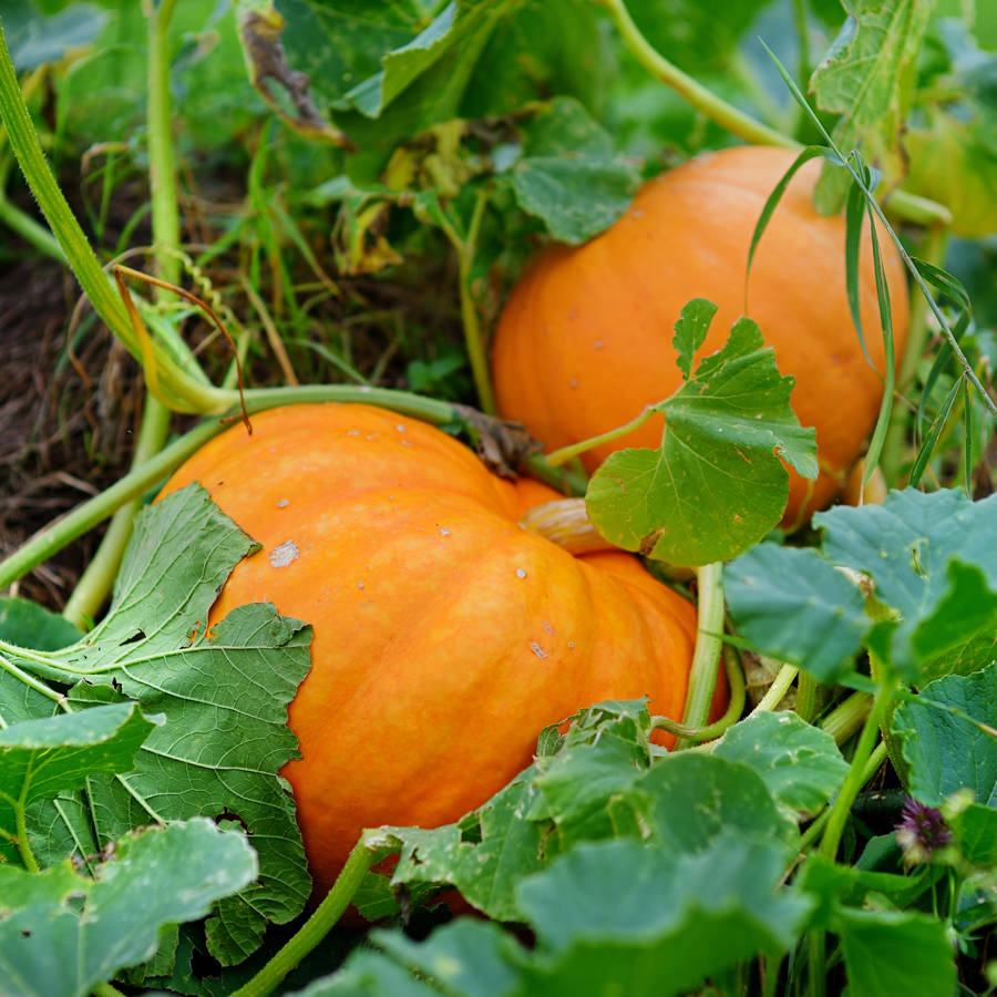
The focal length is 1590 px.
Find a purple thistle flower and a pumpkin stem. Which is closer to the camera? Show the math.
Purple thistle flower: pixel (921, 832), depth ≈ 79.4 cm
Pumpkin stem: pixel (566, 526), depth ≈ 109.1 cm
Depths: 79.4 < 109.1
Answer: purple thistle flower
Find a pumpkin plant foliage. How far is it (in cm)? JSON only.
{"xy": [708, 454], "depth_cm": 96.2}
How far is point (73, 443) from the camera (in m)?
1.317
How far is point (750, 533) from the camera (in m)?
0.971
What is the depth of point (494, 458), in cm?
115.7
